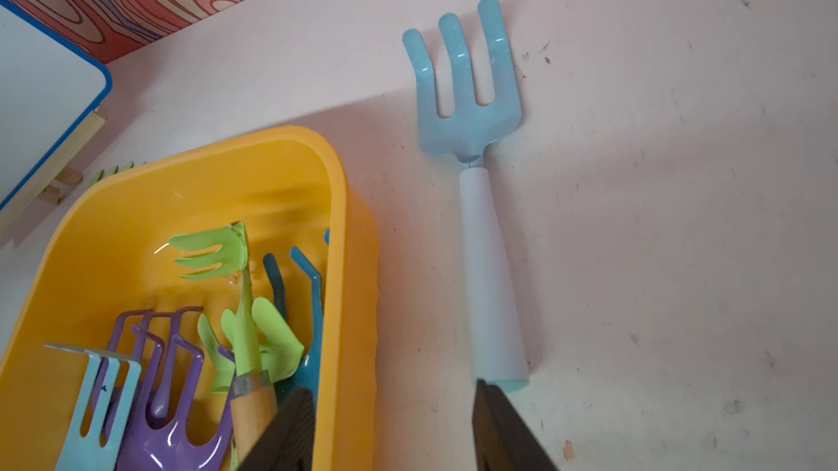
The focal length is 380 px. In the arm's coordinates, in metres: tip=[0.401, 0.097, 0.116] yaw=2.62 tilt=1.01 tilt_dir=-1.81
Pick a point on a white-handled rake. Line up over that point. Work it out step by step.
White-handled rake: at (484, 263)
Where the gripper would land: (490, 407)
Error right in the image ≈ 0.006 m
Error up in the image ≈ 0.059 m
Image right, in the arm's axes = (cos(yaw), sin(yaw)) = (cos(2.62), sin(2.62)) = (-0.867, 0.498)
Image up, in the arm's axes = (-sin(yaw), cos(yaw)) = (-0.498, -0.867)
Move = error right × image right + error up × image up = 0.006 × (-0.867, 0.498) + 0.059 × (-0.498, -0.867) = (-0.035, -0.048) m
Target = tip + move = (0.401, 0.097) + (-0.035, -0.048) = (0.366, 0.049) m
Length of the move = √((-0.035)² + (-0.048)²) = 0.059 m
Lined up before the move (within 0.02 m)? 0.059 ≥ 0.02, so no
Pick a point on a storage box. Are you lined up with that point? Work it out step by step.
Storage box: at (338, 263)
Where the gripper would land: (490, 407)
Error right in the image ≈ -0.049 m
Error up in the image ≈ 0.053 m
Image right, in the arm's axes = (cos(yaw), sin(yaw)) = (cos(2.62), sin(2.62)) = (-0.867, 0.498)
Image up, in the arm's axes = (-sin(yaw), cos(yaw)) = (-0.498, -0.867)
Move = error right × image right + error up × image up = -0.049 × (-0.867, 0.498) + 0.053 × (-0.498, -0.867) = (0.016, -0.070) m
Target = tip + move = (0.401, 0.097) + (0.016, -0.070) = (0.417, 0.027) m
Length of the move = √(0.016² + (-0.070)²) = 0.072 m
Lined up (within 0.02 m)? 0.072 ≥ 0.02, so no
